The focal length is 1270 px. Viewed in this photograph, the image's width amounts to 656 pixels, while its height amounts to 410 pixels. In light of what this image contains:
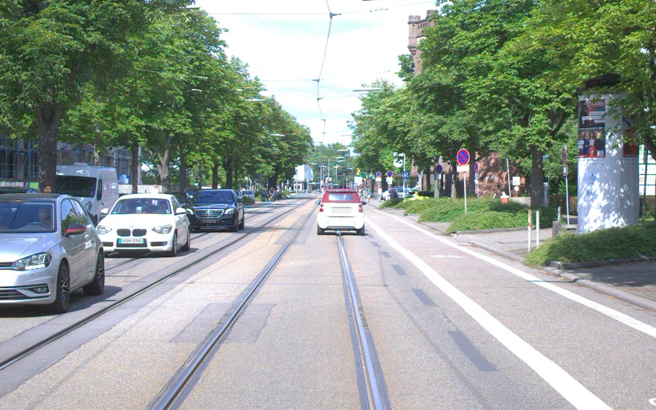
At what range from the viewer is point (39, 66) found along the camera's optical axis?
3592 cm

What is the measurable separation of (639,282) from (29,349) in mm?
12272

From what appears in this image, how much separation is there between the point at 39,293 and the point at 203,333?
104 inches

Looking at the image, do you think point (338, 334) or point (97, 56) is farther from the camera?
point (97, 56)

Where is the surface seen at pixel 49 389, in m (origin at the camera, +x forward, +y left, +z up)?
(9.53, 2.10, -1.37)

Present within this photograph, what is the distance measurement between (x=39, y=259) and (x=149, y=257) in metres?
12.2

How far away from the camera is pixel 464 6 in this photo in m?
47.3

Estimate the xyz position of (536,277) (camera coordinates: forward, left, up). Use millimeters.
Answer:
(22634, -3733, -1291)

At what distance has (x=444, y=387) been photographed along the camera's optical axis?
31.7 ft

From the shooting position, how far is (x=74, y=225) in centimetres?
1595

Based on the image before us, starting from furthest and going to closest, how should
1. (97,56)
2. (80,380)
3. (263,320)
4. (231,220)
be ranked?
(231,220) → (97,56) → (263,320) → (80,380)

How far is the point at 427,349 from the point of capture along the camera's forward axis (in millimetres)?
12056

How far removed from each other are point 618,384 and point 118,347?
4664 mm

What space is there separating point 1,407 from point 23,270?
6276mm

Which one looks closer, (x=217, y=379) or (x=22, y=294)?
(x=217, y=379)

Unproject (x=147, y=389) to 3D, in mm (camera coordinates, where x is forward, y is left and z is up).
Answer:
(9482, 1348, -1371)

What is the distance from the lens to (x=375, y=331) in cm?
1344

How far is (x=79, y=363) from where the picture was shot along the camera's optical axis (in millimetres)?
10804

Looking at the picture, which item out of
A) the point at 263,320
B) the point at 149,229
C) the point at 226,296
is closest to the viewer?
the point at 263,320

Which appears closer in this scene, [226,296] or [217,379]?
[217,379]

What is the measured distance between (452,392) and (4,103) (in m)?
28.6

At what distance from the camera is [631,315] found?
16.0m

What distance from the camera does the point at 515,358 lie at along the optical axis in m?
11.5
